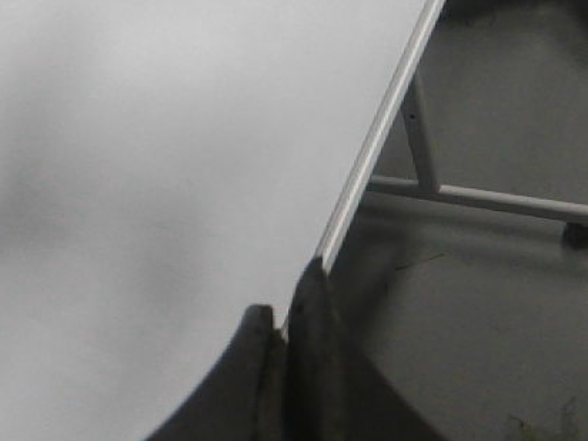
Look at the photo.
- i need the depth for point (314,163)
I need it in millimeters.
- 506 mm
- i need the depth for point (511,183)
I need it in millimeters.
- 1341 mm
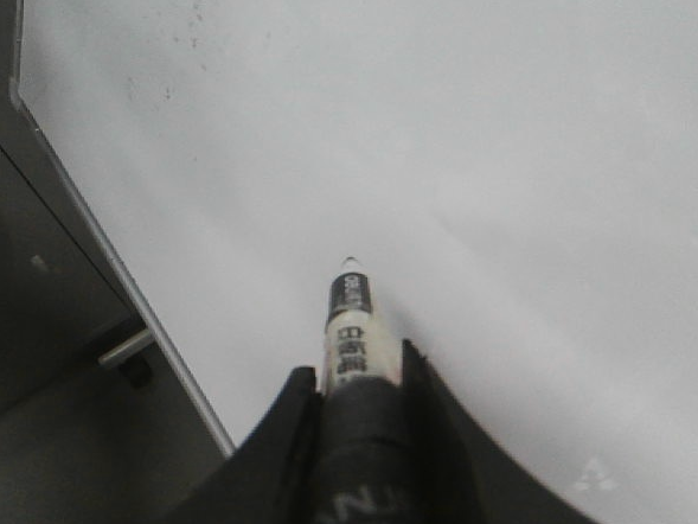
- i need the depth for point (299,357)
I need it in millimeters.
- 362 mm
- i need the depth for point (158,281)
I need it in millimeters.
- 490 mm
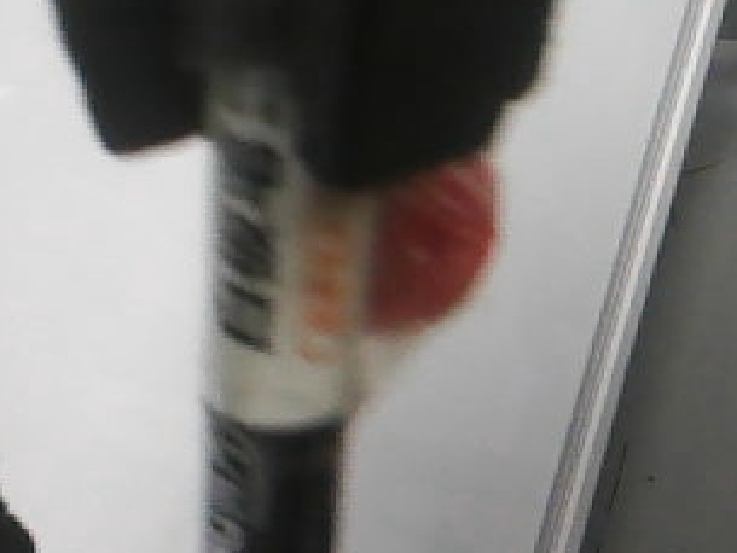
- i need the depth for point (100,348)
I need it in millimeters.
- 328 mm
- i need the depth for point (15,216)
I need it in millimeters.
- 321 mm
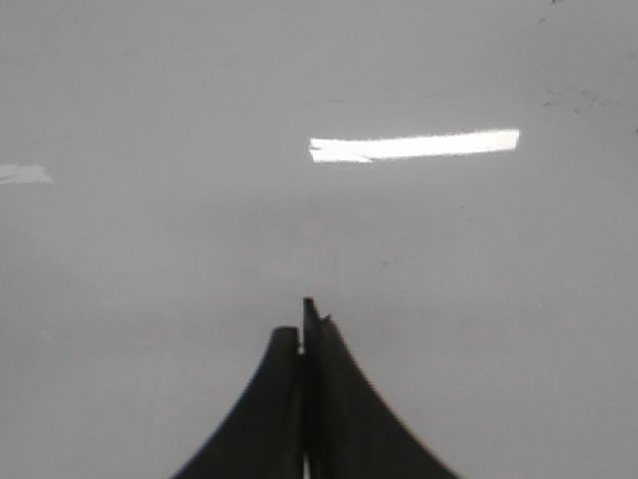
- i need the depth for point (92,180)
I need it in millimeters.
- 378 mm
- i need the depth for point (457,405)
I need it in millimeters.
- 376 mm
